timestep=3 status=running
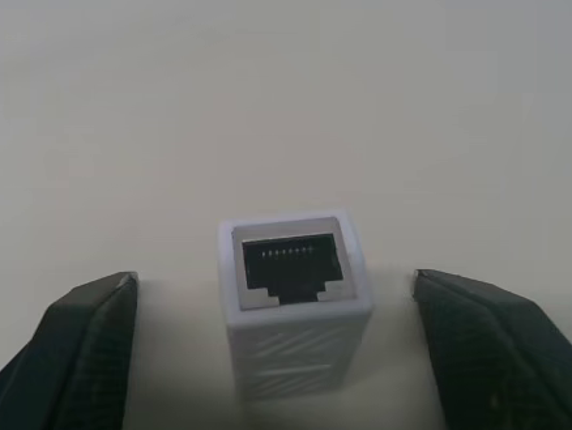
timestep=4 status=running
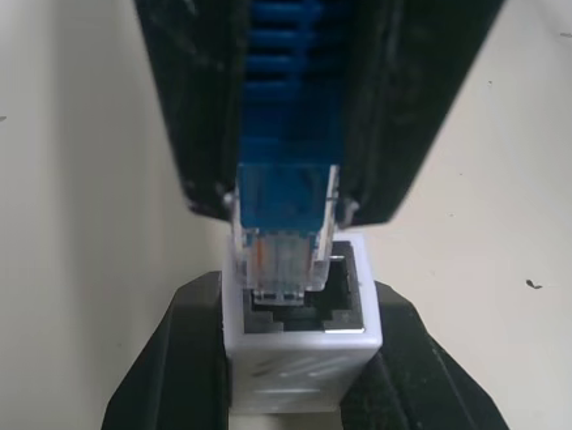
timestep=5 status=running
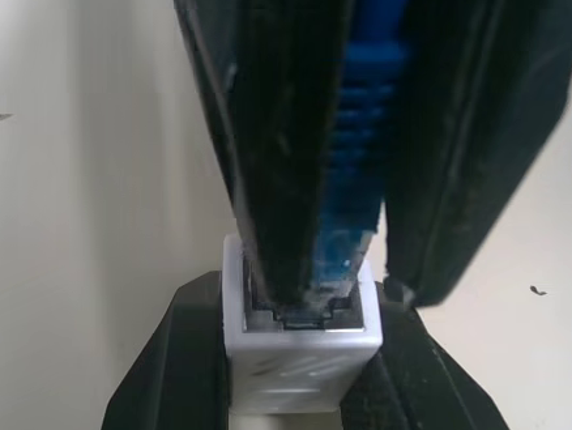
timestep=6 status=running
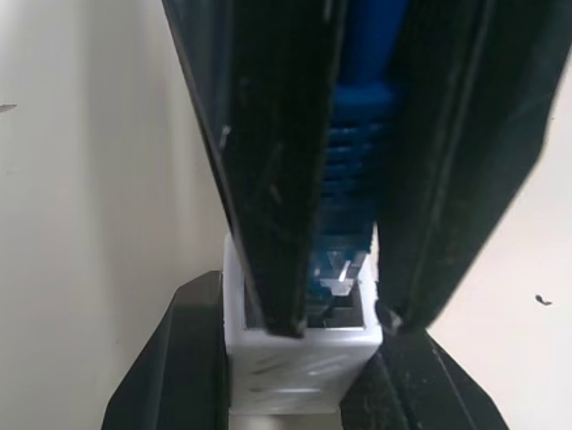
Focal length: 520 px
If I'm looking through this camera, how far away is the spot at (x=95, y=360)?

From the viewpoint of this photo, the spot at (x=95, y=360) is 90 mm away.

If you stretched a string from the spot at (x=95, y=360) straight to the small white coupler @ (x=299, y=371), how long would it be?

The distance separating the spot at (x=95, y=360) and the small white coupler @ (x=299, y=371) is roughly 40 mm.

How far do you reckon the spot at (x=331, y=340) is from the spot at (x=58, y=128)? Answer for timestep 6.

The distance of the spot at (x=331, y=340) from the spot at (x=58, y=128) is about 78 mm.

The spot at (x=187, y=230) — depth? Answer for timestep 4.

The spot at (x=187, y=230) lies at roughly 104 mm from the camera.

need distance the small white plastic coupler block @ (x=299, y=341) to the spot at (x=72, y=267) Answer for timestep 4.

In the real scene, the small white plastic coupler block @ (x=299, y=341) and the spot at (x=72, y=267) are separated by 52 mm, point to point.

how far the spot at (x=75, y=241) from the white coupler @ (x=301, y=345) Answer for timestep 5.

A straight line from the spot at (x=75, y=241) to the white coupler @ (x=301, y=345) would be 56 mm long.

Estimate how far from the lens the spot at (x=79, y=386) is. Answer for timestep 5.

The spot at (x=79, y=386) lies at roughly 87 mm from the camera.

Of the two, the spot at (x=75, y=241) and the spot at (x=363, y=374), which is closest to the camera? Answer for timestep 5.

Measured from the camera, the closer of the spot at (x=75, y=241) and the spot at (x=363, y=374) is the spot at (x=363, y=374).

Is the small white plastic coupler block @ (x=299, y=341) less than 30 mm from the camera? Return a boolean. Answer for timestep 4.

False

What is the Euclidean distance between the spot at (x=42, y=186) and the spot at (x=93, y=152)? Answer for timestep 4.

distance from the spot at (x=42, y=186) to the spot at (x=93, y=152) is roughly 13 mm

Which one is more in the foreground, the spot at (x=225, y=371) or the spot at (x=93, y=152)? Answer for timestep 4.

The spot at (x=225, y=371) and the spot at (x=93, y=152) differ in depth, and the closer of them is the spot at (x=225, y=371).

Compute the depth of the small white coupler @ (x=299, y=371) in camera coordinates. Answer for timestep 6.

The camera is separated from the small white coupler @ (x=299, y=371) by 74 mm.

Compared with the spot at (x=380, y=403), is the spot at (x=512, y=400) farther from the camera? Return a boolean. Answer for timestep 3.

False

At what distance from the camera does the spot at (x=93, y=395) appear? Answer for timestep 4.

The distance from the camera to the spot at (x=93, y=395) is 86 mm.

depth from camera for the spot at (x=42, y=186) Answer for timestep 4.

The spot at (x=42, y=186) is at a depth of 103 mm.

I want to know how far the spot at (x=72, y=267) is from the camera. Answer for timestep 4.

The distance from the camera to the spot at (x=72, y=267) is 96 mm.

